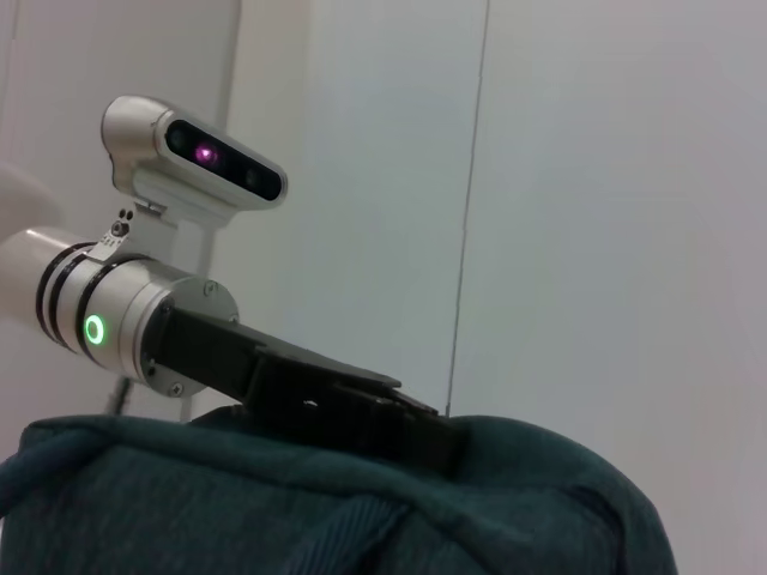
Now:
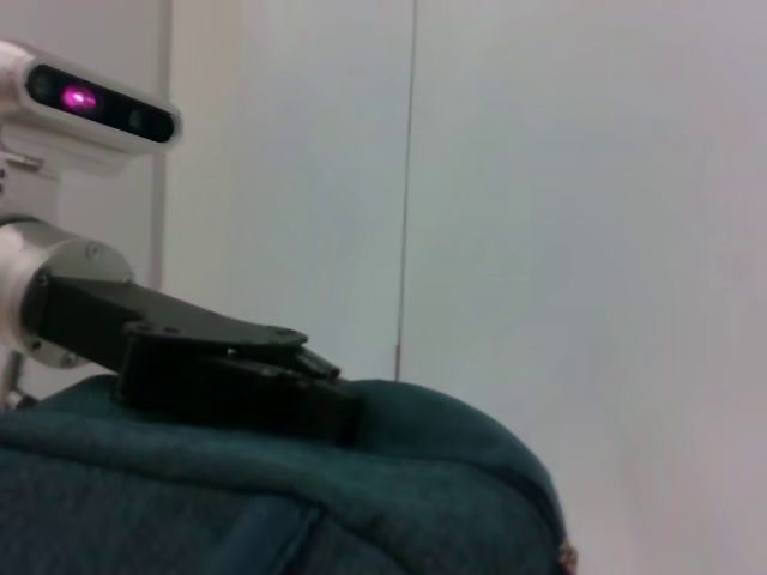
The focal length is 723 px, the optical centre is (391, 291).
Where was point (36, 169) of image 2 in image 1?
[159, 214]
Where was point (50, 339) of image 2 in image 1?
[167, 366]
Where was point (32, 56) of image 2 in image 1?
[171, 112]
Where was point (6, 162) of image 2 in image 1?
[134, 205]
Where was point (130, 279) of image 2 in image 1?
[235, 319]
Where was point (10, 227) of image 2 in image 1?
[135, 262]
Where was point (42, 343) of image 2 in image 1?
[157, 370]
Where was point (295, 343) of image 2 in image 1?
[393, 384]
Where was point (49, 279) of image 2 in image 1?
[172, 310]
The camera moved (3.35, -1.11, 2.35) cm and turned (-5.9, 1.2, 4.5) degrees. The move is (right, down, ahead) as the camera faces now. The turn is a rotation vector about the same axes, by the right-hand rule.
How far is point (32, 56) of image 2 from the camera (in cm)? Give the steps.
In image 1: (171, 112)
Lens distortion: small
Without the rotation = (171, 112) rotated by (5.9, -1.2, -4.5) degrees = (130, 49)
Shift in x = 130 - 32 = 98 px
Pixels from centre = 130 - 391 = -261 px
Depth = (focal length * move right - pixels from centre * move ahead) / shift = (723 * 3.35 - (-261) * 2.35) / 98 = (2422.05 - (-613.35)) / 98 = 3035.4 / 98 = 31.0 cm
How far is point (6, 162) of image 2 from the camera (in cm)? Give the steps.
In image 1: (134, 205)
Lens distortion: small
Without the rotation = (134, 205) rotated by (5.9, -1.2, -4.5) degrees = (103, 149)
Shift in x = 103 - 6 = 97 px
Pixels from centre = 103 - 391 = -288 px
Depth = (focal length * move right - pixels from centre * move ahead) / shift = (723 * 3.35 - (-288) * 2.35) / 97 = (2422.05 - (-676.8)) / 97 = 3098.85 / 97 = 31.9 cm
